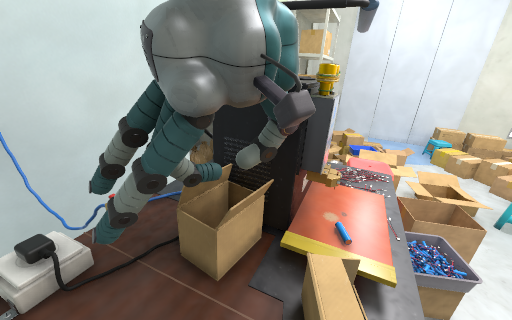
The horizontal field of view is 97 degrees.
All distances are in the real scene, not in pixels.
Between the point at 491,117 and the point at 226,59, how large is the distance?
4.724 meters

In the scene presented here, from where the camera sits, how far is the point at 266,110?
292 millimetres

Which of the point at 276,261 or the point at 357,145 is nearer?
the point at 276,261

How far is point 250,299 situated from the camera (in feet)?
1.163

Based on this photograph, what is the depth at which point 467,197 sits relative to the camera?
6.273ft

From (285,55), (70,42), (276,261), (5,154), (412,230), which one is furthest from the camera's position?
(412,230)

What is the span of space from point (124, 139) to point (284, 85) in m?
0.185

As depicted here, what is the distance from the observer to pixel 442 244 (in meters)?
1.190

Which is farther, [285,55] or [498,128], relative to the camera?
[498,128]

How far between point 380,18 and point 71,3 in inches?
159.23

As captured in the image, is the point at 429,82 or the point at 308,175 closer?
the point at 308,175

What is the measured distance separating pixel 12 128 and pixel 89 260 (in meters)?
0.589

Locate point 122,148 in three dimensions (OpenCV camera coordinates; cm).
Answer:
(-15.3, -1.3, 25.9)

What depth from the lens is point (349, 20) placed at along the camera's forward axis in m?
3.643

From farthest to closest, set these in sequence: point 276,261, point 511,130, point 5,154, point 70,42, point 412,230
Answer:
point 511,130, point 412,230, point 70,42, point 5,154, point 276,261

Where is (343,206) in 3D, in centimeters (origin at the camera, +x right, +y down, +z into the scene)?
(20.5, 10.9, 52.7)

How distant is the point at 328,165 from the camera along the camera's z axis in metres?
0.464

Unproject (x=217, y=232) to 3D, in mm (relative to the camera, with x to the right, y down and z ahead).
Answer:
(-58, 110, 341)

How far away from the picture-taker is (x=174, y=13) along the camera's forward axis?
0.549ft

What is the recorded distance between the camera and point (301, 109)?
0.145m

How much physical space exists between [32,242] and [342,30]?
4440 mm

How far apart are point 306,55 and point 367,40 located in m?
1.669

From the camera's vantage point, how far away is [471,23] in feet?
10.049
